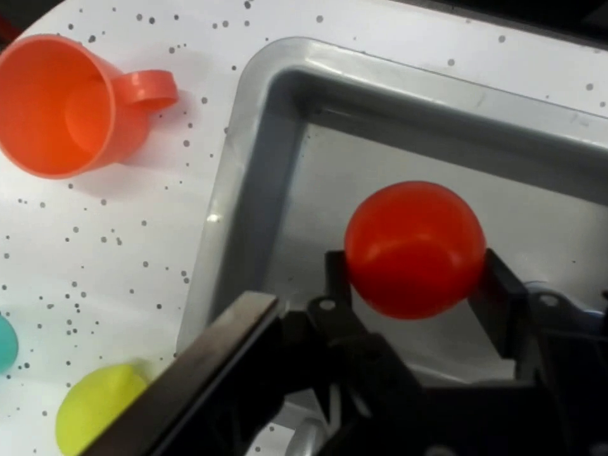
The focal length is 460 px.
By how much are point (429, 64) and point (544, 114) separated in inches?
2.15

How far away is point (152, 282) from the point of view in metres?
0.248

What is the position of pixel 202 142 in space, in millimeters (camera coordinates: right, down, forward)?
(-50, -42, 232)

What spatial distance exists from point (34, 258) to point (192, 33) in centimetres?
14.7

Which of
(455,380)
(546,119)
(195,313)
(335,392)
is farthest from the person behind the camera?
(455,380)

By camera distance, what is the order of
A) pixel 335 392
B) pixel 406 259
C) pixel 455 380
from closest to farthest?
pixel 335 392
pixel 406 259
pixel 455 380

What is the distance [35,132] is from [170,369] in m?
0.167

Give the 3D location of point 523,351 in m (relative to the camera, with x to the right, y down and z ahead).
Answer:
(0.060, 0.034, 0.124)

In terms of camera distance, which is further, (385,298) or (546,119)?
(546,119)

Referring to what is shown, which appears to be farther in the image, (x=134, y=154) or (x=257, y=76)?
(x=134, y=154)

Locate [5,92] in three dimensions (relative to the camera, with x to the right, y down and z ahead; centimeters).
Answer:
(-12.7, -5.8, 20.8)

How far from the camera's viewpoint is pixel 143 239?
0.807ft

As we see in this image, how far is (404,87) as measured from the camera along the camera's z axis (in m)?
0.206

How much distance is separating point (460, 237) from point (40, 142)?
18.8cm

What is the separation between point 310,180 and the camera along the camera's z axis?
27.8cm

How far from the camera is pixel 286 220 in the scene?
11.11 inches

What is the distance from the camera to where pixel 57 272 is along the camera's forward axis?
0.258 m

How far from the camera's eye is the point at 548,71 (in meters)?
0.191

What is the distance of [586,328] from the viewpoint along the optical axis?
111 mm

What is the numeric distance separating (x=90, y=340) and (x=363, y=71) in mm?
199

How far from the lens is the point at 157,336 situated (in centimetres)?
25.0

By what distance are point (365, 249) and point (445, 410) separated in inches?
2.79
